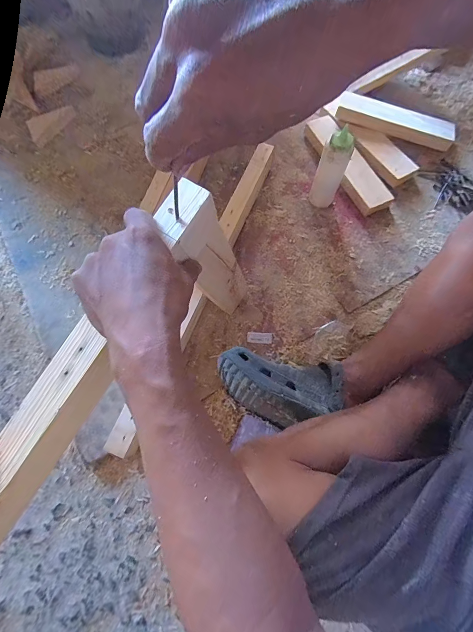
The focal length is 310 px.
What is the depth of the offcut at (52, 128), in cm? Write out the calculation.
Opposite edges: (28, 130), (75, 112)
Physical span ~ 12.9 cm
Span in pixels = sqrt((75 - 28)**2 + (130 - 112)**2) = 50 px
Distance from the camera = focal length * physical span / span in pixels = 310 * 12.9 / 50 = 80.0 cm
